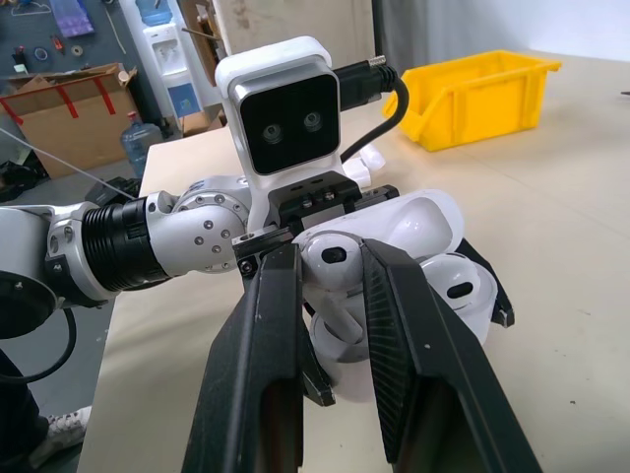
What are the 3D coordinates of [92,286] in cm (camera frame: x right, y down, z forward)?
(-13.2, 3.1, 23.7)

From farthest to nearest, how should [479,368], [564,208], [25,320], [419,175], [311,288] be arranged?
[419,175] → [564,208] → [25,320] → [311,288] → [479,368]

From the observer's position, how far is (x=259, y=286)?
7.5 cm

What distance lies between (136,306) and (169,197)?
13.1 centimetres

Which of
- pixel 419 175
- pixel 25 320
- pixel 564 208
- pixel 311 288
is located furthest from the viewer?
pixel 419 175

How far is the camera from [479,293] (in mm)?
118

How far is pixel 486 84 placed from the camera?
456 millimetres

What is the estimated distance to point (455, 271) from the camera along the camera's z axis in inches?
4.41

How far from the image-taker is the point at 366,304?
3.63 inches

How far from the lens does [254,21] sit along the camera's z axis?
3.867 feet

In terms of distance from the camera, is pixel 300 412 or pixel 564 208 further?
pixel 564 208

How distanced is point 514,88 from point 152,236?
1.479 ft

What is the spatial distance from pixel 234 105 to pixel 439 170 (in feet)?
1.122

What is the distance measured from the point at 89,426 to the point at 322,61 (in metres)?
0.252

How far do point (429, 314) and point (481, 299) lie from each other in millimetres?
56

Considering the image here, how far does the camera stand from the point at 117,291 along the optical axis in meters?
0.253

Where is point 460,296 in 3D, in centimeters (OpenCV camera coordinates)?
(4.4, 1.8, 11.5)

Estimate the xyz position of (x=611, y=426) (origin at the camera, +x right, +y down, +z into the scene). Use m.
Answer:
(0.146, 0.093, 0.188)

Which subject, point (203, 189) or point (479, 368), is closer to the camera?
point (479, 368)

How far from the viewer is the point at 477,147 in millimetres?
479

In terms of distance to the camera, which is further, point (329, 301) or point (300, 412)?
point (329, 301)

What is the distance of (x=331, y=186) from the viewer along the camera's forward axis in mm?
166

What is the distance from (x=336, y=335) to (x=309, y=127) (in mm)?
92
